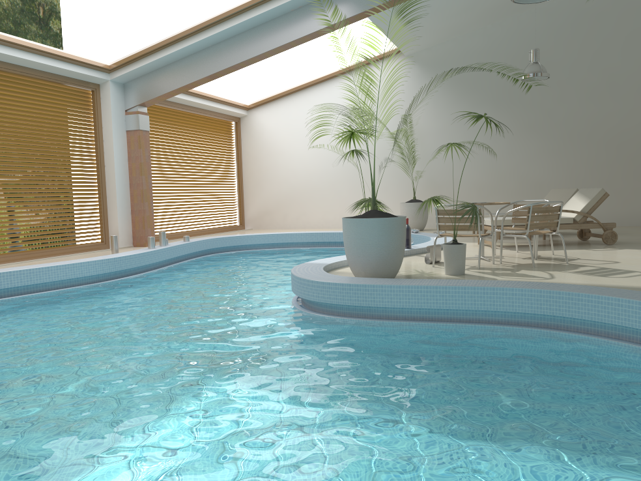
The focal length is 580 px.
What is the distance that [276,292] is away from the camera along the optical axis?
686cm

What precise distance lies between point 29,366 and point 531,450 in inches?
133

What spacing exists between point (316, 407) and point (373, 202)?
3125 mm

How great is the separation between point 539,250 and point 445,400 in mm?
5643

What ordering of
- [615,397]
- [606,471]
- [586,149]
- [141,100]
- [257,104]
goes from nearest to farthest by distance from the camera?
[606,471] < [615,397] < [141,100] < [586,149] < [257,104]

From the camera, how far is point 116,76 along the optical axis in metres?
10.4

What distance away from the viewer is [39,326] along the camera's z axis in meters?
5.40

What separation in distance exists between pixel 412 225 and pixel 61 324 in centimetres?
884

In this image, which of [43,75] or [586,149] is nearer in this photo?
[43,75]

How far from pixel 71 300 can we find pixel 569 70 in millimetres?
11165

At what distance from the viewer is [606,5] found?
1231cm

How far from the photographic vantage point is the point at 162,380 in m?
3.69

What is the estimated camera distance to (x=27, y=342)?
4809 mm

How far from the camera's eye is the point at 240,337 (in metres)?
4.73

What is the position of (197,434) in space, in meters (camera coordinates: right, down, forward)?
(-0.60, 0.95, 2.82)

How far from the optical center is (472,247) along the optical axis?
897cm

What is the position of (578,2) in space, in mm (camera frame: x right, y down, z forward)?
(5585, -5160, 12493)

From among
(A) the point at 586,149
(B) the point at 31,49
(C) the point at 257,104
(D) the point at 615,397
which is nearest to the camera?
(D) the point at 615,397

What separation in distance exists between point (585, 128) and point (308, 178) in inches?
261

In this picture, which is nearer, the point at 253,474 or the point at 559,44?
the point at 253,474

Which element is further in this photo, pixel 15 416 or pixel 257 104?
pixel 257 104

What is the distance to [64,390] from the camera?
11.7 feet

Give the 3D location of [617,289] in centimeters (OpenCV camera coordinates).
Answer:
(233, 38, 452)
